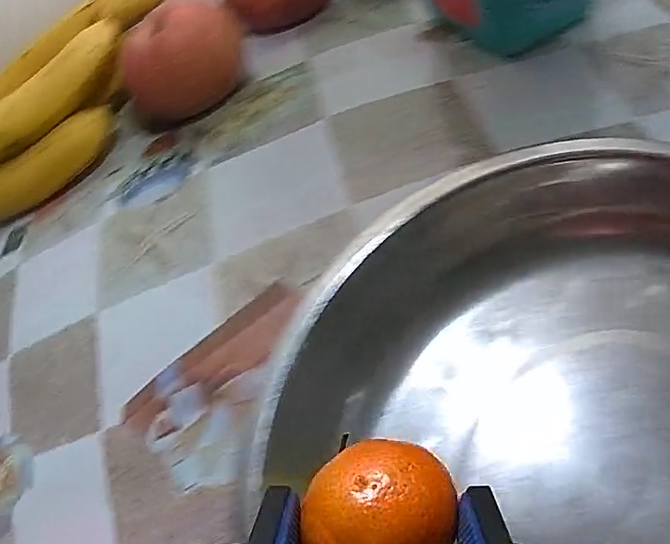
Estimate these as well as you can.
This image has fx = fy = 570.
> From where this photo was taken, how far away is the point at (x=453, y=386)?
189mm
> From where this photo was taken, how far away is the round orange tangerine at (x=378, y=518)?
102mm
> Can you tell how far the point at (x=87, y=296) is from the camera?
272mm
